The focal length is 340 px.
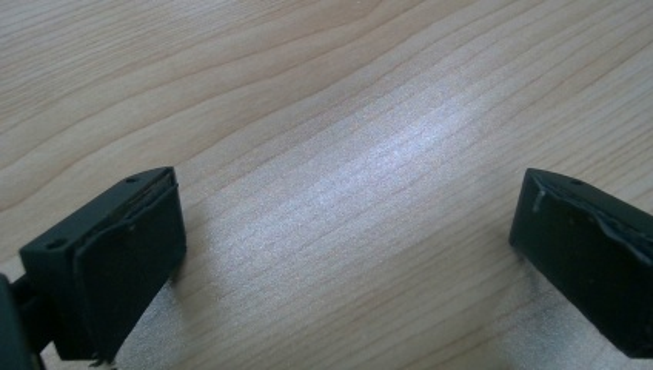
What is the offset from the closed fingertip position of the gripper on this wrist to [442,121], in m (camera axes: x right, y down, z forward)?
(0.031, -0.025, 0.007)

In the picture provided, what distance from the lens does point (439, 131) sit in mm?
117

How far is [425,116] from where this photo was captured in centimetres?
11.9

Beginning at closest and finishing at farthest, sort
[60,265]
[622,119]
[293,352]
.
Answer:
[60,265], [293,352], [622,119]

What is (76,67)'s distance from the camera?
12.3cm

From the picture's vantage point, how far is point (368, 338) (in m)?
0.095

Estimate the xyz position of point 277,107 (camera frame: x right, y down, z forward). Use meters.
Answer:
(-0.017, -0.028, 0.119)

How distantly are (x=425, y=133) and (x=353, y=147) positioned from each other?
2.6 centimetres

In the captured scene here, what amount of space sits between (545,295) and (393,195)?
2.15 inches

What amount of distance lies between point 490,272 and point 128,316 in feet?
0.318

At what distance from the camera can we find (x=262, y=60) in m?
0.125

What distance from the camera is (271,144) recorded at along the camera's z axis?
0.375ft

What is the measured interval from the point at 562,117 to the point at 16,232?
18.7 cm

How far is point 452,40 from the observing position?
0.131m

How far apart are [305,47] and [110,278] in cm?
10.2

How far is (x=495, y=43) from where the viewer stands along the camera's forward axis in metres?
0.132

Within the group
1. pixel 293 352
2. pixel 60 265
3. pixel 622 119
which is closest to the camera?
pixel 60 265

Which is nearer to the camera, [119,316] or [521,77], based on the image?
[119,316]

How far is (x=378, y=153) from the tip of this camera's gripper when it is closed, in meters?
0.015

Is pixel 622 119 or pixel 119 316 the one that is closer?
pixel 119 316

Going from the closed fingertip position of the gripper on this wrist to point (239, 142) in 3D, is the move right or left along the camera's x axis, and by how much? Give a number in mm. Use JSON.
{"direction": "left", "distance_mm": 40}

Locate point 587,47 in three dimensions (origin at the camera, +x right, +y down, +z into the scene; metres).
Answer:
(0.104, -0.055, 0.133)

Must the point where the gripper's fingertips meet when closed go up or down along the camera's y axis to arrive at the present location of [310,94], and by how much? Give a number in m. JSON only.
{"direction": "up", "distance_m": 0.035}

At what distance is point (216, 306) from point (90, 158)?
0.217ft

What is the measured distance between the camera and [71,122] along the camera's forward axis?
115mm

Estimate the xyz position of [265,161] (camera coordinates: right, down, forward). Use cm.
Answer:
(-2.0, -0.8, 11.2)

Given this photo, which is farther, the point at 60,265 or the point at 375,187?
the point at 375,187
